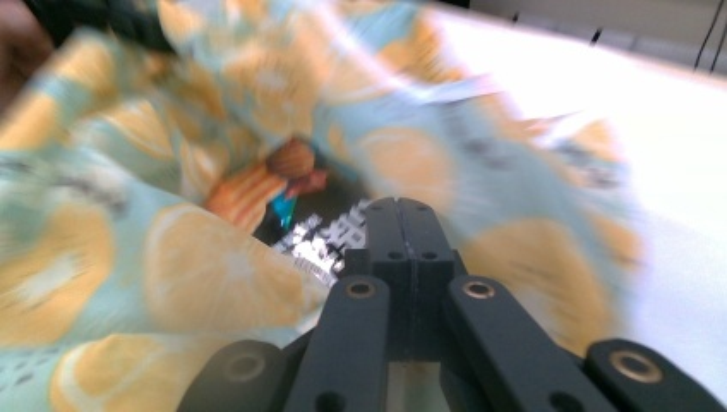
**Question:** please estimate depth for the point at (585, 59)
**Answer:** 36.8 cm

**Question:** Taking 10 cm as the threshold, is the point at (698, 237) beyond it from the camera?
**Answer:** Yes

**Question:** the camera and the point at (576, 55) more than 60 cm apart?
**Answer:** No

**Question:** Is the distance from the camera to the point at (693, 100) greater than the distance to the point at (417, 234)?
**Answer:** Yes

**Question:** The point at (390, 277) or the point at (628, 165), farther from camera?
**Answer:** The point at (628, 165)

